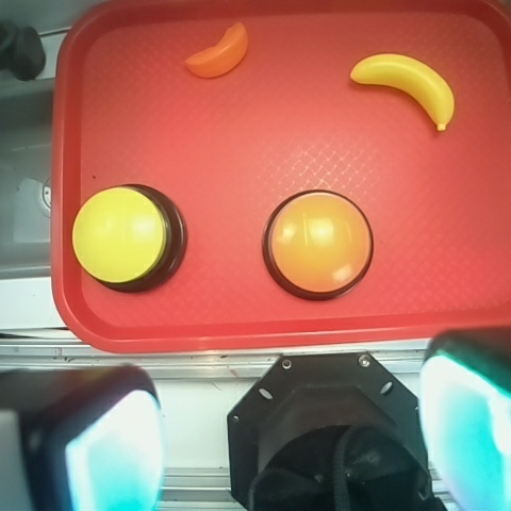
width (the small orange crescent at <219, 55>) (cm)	2.6
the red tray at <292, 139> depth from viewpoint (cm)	31.6
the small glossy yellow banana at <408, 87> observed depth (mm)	305
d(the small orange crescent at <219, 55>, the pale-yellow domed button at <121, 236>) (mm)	180
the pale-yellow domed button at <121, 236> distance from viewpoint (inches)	10.6
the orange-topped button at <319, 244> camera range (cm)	27.9
